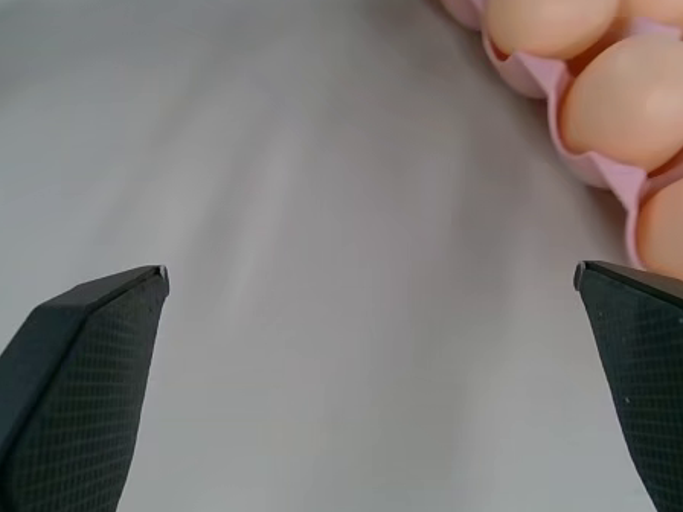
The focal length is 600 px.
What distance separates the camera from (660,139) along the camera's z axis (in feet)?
0.606

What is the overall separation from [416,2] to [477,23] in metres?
0.049

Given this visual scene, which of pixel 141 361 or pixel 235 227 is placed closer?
pixel 141 361

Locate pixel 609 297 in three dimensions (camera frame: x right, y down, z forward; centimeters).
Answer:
(4.1, 0.6, 9.1)

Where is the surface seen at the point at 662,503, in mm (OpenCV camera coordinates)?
(41, 32, 77)

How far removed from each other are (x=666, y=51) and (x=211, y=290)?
16.0cm

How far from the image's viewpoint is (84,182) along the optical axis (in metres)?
0.215

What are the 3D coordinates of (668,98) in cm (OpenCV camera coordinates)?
(9.9, -4.8, 18.0)

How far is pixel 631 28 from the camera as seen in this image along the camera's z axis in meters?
0.210

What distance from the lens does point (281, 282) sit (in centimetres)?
19.5

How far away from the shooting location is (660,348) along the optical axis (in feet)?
0.252

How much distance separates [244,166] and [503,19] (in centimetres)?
10.6

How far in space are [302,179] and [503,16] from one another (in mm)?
92

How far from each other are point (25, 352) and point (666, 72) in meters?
0.187

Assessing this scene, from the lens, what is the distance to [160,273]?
98mm

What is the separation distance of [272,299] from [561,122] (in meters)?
0.113

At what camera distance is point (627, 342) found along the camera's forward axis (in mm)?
86

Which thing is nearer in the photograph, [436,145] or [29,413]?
[29,413]

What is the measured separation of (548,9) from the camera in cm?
20.0

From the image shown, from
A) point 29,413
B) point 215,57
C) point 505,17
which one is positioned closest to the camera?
point 29,413

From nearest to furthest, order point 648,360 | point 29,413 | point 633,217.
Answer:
point 29,413 < point 648,360 < point 633,217

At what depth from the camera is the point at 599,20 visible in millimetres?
203
